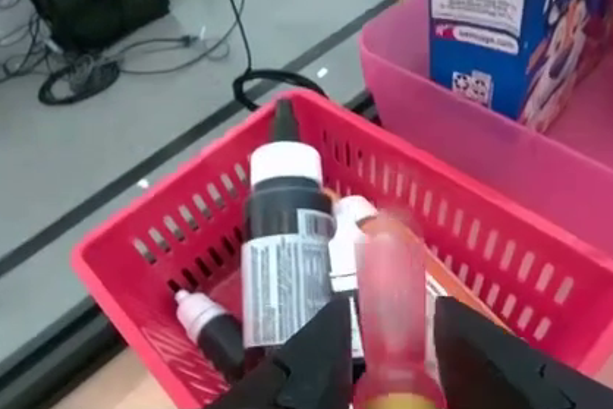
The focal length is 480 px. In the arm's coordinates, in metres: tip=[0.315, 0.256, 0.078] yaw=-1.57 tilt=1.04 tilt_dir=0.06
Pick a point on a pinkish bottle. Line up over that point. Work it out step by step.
Pinkish bottle: pixel (387, 327)
Going straight down, the gripper lands at: (389, 313)
Gap right in the picture ≈ -0.001 m
Gap up in the picture ≈ -0.009 m
Picture right, in the arm's axes = (cos(yaw), sin(yaw)) = (cos(-1.57), sin(-1.57)) = (0.001, -1.000)
Picture up, in the arm's axes = (-sin(yaw), cos(yaw)) = (1.000, 0.001)
Move = gap right × picture right + gap up × picture up = -0.001 × (0.001, -1.000) + (-0.009) × (1.000, 0.001) = (-0.009, 0.001) m
New position = tip + move = (0.315, 0.256) + (-0.009, 0.001) = (0.306, 0.257) m
Distance to move = √((-0.009)² + 0.001²) = 0.009 m
Lined up before moving (within 0.02 m)? 0.009 < 0.02, so yes
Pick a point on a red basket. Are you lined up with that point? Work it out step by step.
Red basket: pixel (562, 279)
Going straight down, the gripper lands at: (389, 313)
Gap right in the picture ≈ 0.053 m
Gap up in the picture ≈ 0.026 m
Picture right, in the arm's axes = (cos(yaw), sin(yaw)) = (cos(-1.57), sin(-1.57)) = (0.001, -1.000)
Picture up, in the arm's axes = (-sin(yaw), cos(yaw)) = (1.000, 0.001)
Move = gap right × picture right + gap up × picture up = 0.053 × (0.001, -1.000) + 0.026 × (1.000, 0.001) = (0.026, -0.053) m
New position = tip + move = (0.315, 0.256) + (0.026, -0.053) = (0.341, 0.203) m
Distance to move = √(0.026² + (-0.053)²) = 0.059 m
Lined up (within 0.02 m)? 0.059 ≥ 0.02, so no
